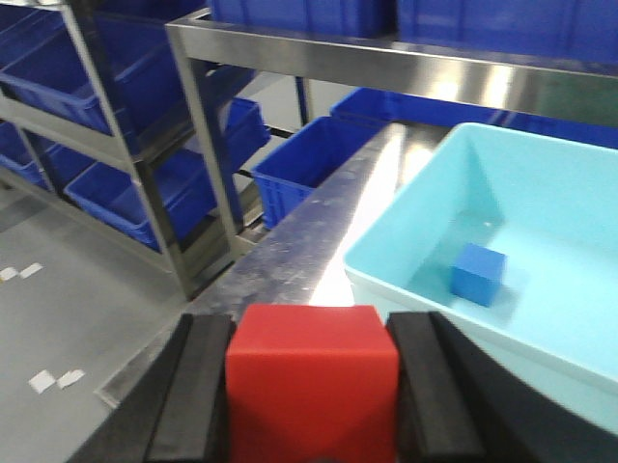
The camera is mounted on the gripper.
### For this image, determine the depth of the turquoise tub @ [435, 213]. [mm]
461 mm.

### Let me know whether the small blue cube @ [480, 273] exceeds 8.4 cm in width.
Nope.

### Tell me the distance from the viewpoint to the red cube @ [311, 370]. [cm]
9.4 cm.

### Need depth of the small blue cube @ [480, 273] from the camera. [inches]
15.6 in.

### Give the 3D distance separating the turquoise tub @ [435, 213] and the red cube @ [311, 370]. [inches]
15.3 in.

